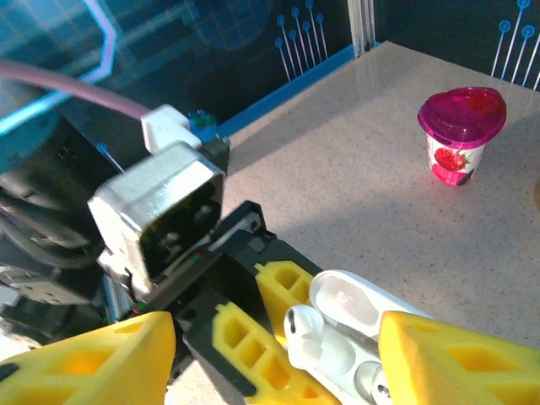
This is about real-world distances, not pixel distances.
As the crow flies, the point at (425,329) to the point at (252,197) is 499mm.
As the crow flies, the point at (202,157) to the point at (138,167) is 24mm.
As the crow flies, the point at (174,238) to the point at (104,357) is 59mm.
